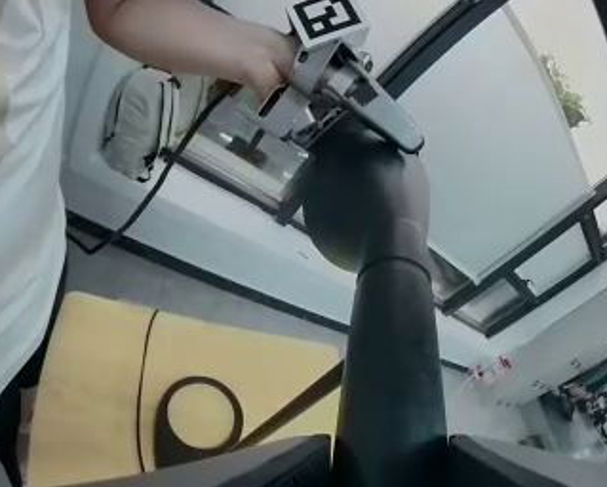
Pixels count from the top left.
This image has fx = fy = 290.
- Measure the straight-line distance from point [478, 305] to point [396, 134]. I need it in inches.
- Close to 110.6 in.
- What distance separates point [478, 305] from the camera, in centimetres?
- 243.4 cm.
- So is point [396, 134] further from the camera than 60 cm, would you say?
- nope
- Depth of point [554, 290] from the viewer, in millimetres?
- 2066 mm.
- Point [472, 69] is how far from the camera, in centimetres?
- It's roughly 119.1 cm from the lens.
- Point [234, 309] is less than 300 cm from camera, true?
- yep
